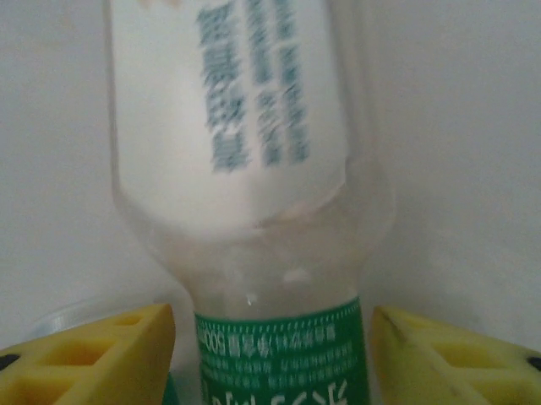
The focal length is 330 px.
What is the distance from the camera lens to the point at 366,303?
0.106 metres

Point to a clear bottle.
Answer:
[254, 211]

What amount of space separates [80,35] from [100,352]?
5.85 inches

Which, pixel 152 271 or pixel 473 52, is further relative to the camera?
pixel 152 271

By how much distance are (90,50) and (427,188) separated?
0.156m

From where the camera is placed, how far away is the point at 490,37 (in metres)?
0.103

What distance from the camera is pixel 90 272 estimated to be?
139 mm

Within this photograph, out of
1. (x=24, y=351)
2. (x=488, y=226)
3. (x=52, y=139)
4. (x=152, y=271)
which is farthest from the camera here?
(x=52, y=139)

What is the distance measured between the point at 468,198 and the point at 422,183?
0.046 ft

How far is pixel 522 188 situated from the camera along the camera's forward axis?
0.096 metres

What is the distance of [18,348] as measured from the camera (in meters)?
0.066

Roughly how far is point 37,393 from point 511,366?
0.088m

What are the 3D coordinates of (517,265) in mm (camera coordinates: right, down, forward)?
(72, 18, 95)

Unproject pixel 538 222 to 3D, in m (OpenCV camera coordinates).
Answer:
(0.077, 0.006, 0.094)

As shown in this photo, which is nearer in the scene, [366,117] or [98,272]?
[366,117]

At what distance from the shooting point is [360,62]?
0.114 meters

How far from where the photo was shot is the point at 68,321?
0.140 m

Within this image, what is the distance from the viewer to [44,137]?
15.6 cm
